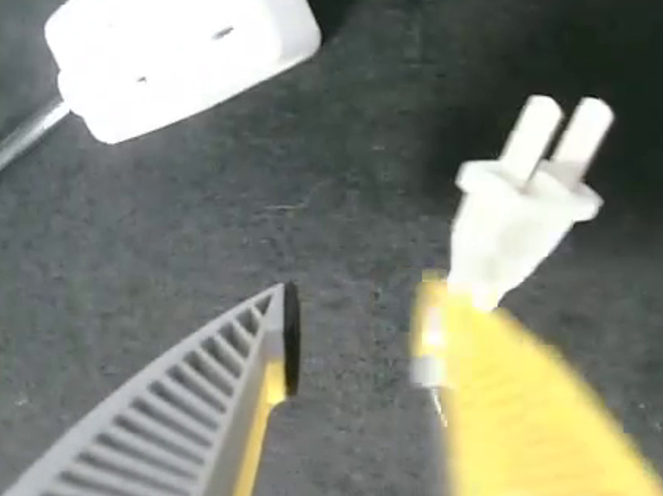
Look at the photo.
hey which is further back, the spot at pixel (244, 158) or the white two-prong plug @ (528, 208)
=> the spot at pixel (244, 158)
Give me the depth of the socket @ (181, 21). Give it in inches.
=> 5.4 in
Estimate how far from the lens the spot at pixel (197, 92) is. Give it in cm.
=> 14.2 cm
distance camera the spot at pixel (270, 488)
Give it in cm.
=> 18.4 cm
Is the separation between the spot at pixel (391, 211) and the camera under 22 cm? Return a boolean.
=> true
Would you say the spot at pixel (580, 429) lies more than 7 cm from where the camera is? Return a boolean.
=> true
